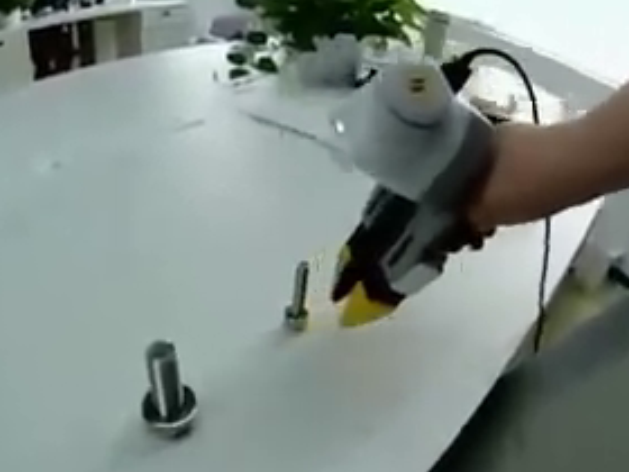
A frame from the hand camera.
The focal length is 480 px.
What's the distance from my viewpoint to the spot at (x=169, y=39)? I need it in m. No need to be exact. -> about 3.23 meters
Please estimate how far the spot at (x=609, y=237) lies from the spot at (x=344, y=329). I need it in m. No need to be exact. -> about 2.28 meters
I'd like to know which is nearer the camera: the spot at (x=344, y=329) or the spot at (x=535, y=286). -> the spot at (x=344, y=329)
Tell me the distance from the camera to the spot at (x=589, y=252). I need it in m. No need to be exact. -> about 2.06 meters
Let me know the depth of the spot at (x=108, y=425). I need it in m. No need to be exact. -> about 0.27 meters
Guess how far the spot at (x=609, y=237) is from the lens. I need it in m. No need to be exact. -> about 2.11 meters
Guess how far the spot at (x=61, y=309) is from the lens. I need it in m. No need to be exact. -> about 0.36 meters
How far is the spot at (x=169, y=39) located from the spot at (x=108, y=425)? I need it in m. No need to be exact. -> about 3.49 meters
